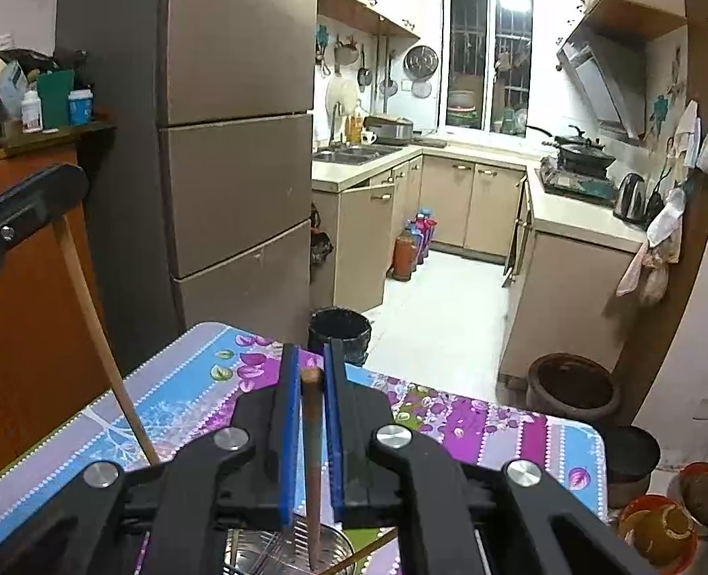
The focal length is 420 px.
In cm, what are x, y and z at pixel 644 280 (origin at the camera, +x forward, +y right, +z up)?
(119.7, 101.3, 0.4)

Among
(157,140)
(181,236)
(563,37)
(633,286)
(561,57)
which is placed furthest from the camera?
(561,57)

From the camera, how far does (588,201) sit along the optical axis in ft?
5.872

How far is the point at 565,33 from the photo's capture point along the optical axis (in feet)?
6.398

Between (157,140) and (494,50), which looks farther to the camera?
(494,50)

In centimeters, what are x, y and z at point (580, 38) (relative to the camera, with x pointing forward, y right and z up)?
(164.8, 121.2, 124.1)

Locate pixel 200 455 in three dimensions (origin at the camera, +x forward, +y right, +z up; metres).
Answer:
(0.073, -0.029, -0.033)

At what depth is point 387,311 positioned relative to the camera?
235.7 cm

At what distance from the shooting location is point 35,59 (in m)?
0.666

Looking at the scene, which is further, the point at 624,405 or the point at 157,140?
the point at 624,405

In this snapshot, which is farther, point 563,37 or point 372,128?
point 372,128

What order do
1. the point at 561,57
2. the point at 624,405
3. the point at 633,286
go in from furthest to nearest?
the point at 561,57
the point at 624,405
the point at 633,286

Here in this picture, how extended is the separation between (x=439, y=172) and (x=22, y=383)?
282.8cm

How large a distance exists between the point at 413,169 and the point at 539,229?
1489mm

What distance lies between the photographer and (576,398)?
1485 mm

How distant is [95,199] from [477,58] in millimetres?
3119

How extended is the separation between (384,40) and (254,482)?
11.790ft

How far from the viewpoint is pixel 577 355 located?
1589 millimetres

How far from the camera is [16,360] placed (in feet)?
2.447

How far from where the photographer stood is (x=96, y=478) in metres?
0.060

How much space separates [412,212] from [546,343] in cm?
159.1

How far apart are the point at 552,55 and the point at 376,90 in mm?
1497

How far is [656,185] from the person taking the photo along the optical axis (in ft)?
4.497
